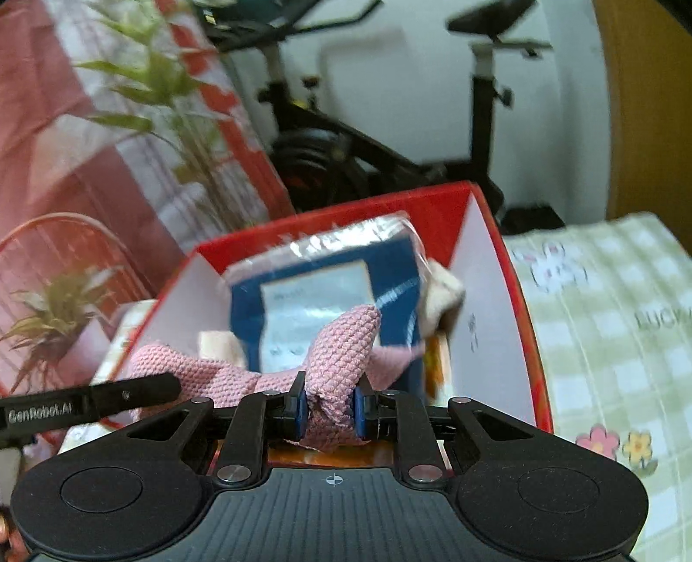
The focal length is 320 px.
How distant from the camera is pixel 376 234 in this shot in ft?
0.817

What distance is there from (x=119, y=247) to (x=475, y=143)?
906mm

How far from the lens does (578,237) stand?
1.160ft

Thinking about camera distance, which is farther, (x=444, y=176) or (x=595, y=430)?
(x=444, y=176)

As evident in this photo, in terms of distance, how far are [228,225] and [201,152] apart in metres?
0.218

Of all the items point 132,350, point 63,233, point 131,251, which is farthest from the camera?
point 131,251

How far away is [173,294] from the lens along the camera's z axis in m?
0.305

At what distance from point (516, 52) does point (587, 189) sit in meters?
0.485

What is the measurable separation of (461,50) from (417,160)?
466 mm

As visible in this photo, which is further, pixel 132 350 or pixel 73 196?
pixel 73 196

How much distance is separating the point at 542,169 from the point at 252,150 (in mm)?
985

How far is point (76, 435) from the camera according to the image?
0.349 metres

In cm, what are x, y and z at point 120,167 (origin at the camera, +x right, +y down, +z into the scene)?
(-48.3, -25.7, 55.1)

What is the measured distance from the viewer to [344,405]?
0.112 metres

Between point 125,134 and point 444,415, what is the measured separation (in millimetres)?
782

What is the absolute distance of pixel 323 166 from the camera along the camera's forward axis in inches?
39.05

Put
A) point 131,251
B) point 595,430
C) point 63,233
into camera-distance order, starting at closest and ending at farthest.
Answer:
1. point 595,430
2. point 63,233
3. point 131,251

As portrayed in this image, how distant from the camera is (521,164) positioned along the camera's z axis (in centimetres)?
99.4

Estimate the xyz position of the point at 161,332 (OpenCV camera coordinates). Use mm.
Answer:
(-178, 48, 277)

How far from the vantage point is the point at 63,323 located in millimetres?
453

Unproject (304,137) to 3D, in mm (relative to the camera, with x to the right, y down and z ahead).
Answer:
(-126, -457, 956)

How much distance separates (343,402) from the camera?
0.112 meters

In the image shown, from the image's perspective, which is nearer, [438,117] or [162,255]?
[162,255]
